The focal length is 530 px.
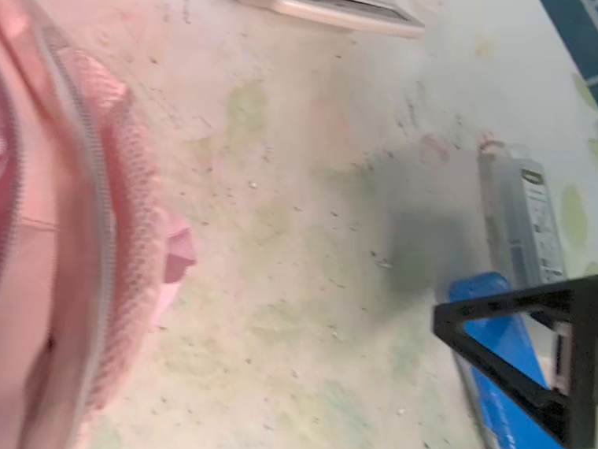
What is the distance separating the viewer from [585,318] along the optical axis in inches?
10.17

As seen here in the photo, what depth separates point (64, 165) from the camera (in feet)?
0.563

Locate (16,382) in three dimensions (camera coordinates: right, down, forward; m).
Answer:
(-0.084, 0.045, 0.144)

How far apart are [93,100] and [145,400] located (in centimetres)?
13.3

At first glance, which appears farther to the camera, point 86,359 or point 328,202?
point 328,202

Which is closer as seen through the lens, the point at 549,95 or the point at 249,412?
the point at 249,412

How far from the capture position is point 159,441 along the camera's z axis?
24.5cm

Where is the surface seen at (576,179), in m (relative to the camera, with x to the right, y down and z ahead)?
(0.212, -0.037, 0.531)

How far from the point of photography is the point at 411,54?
0.437 meters

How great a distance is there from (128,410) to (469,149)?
318 mm

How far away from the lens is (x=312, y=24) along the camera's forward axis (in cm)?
37.8

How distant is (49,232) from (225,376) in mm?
138

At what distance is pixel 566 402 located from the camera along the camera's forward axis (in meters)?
0.262

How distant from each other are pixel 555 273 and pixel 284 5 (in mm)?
261

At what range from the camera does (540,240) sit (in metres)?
0.438

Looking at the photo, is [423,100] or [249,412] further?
[423,100]

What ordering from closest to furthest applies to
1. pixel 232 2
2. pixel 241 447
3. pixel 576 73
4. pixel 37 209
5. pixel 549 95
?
pixel 37 209
pixel 241 447
pixel 232 2
pixel 549 95
pixel 576 73

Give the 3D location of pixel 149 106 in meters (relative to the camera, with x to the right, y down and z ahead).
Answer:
(-0.083, -0.060, 0.280)

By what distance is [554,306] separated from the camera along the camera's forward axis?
27.0 cm

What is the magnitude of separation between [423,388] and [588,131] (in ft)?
1.038

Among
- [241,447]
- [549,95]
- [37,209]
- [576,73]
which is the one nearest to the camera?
[37,209]

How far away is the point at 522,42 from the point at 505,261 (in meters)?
0.212

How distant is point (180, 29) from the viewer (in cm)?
30.6
